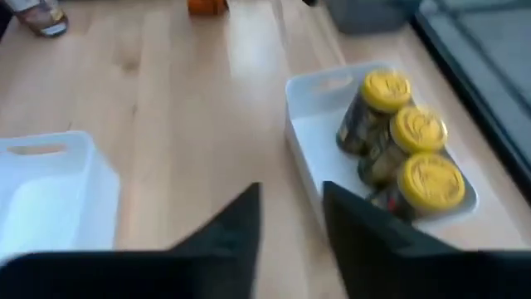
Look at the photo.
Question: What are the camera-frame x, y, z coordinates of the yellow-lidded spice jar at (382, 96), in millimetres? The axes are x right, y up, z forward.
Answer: (112, 50, 255)

